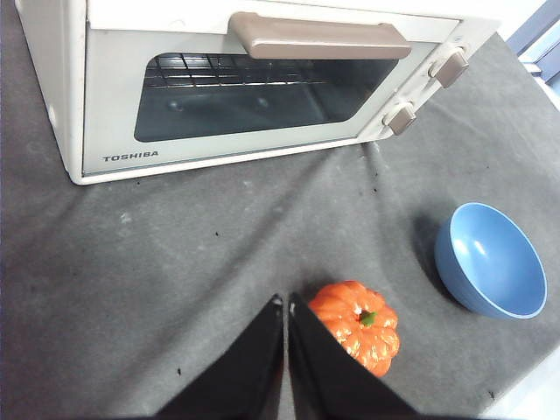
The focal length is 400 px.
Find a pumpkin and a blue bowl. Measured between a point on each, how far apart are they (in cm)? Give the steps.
Pumpkin: at (353, 311), depth ≈ 34.2 cm
Blue bowl: at (488, 264), depth ≈ 49.6 cm
Offset across the image ≈ 19.5 cm
Depth offset = 49.6 − 34.2 = 15.4 cm
Distance = √(offset across the image² + depth offset²) = √(19.5² + 15.4²) = 24.8 cm
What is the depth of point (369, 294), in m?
0.358
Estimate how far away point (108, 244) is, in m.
0.330
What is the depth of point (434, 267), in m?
0.472
